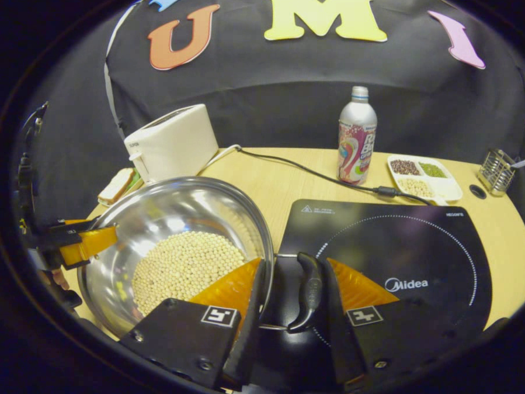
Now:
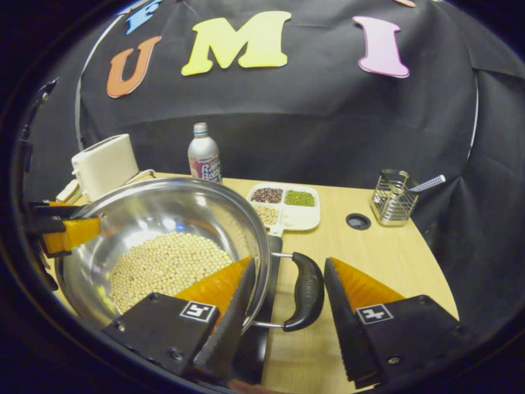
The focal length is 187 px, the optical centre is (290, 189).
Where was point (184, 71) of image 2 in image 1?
[268, 36]
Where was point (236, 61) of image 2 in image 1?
[333, 30]
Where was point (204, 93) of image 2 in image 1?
[299, 60]
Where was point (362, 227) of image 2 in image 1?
[481, 197]
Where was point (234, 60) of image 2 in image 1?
[330, 29]
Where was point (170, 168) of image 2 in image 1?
[257, 144]
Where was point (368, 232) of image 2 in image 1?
[487, 201]
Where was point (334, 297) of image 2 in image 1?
on the gripper
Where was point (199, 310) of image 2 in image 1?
on the gripper
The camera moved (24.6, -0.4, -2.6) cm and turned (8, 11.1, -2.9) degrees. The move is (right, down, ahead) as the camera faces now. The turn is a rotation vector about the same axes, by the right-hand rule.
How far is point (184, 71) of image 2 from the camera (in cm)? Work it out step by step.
Same point in image 1: (268, 36)
Lens distortion: too large to triangulate
Depth by eye ≈ 43.7 cm
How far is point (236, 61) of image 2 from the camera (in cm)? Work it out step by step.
Same point in image 1: (333, 30)
Lens distortion: too large to triangulate
Depth by eye ≈ 43.8 cm
